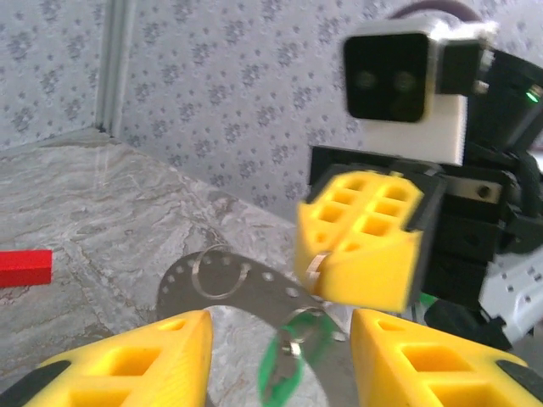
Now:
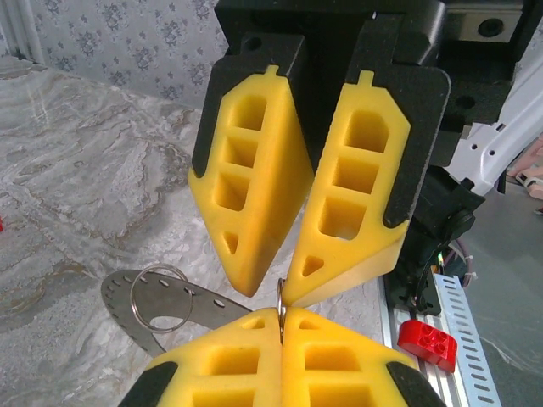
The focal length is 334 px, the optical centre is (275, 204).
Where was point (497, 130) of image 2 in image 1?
[528, 276]
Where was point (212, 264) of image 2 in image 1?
[232, 356]
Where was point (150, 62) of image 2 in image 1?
[208, 152]
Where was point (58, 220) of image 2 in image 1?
[99, 282]
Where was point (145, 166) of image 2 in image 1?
[186, 245]
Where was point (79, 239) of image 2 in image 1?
[114, 305]
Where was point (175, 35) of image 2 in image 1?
[235, 134]
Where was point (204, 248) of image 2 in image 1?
[227, 338]
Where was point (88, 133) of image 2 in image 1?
[143, 205]
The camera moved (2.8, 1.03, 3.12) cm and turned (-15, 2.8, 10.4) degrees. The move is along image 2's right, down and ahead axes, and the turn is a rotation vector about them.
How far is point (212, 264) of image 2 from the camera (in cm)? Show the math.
Match in image 1: (232, 356)
Lens distortion: small
Without the rotation = (232, 356) rotated by (15, -2.8, -10.4) degrees = (238, 267)
Disparity in x = 238 − 212 = 26 px
Pixels from centre = 238 − 275 = -37 px
Depth = (focal length × move right − pixels from centre × move ahead) ÷ disparity = (334 × 2.8 − (-37) × 3.12) ÷ 26 = (935.2 − (-115.44)) ÷ 26 = 1050.64 ÷ 26 = 40.4 cm
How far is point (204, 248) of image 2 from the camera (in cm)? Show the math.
Match in image 1: (227, 338)
Lens distortion: small
Without the rotation = (227, 338) rotated by (15, -2.8, -10.4) degrees = (230, 252)
Disparity in x = 230 − 204 = 26 px
Pixels from centre = 230 − 275 = -45 px
Depth = (focal length × move right − pixels from centre × move ahead) ÷ disparity = (334 × 2.8 − (-45) × 3.12) ÷ 26 = (935.2 − (-140.4)) ÷ 26 = 1075.6 ÷ 26 = 41.4 cm
